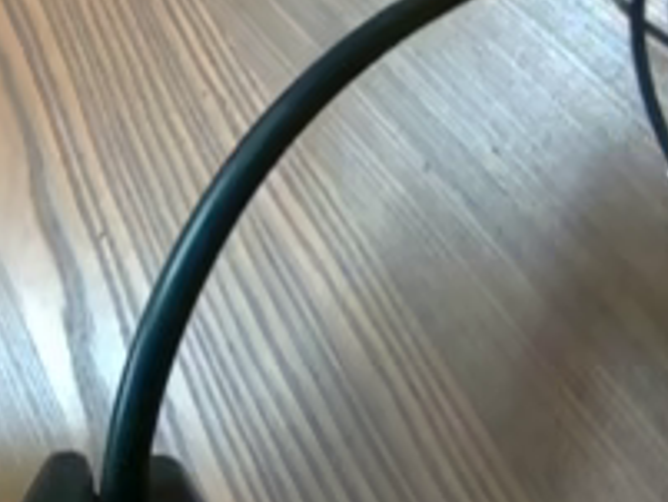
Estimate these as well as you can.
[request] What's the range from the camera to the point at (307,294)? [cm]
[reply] 43.0
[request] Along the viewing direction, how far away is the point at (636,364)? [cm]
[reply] 37.3
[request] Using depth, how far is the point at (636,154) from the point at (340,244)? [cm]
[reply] 11.1
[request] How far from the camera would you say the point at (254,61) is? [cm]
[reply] 47.8
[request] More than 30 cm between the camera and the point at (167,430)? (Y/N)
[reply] Y
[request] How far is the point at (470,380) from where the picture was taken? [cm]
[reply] 39.3
